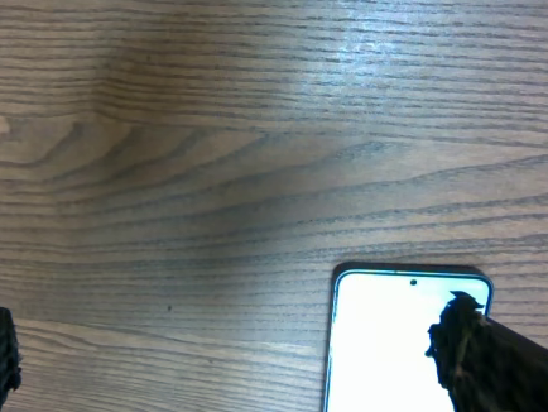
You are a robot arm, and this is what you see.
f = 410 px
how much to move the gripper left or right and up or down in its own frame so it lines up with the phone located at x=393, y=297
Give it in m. 0.09 m right and 0.07 m down
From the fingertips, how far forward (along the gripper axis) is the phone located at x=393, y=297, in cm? around 9 cm
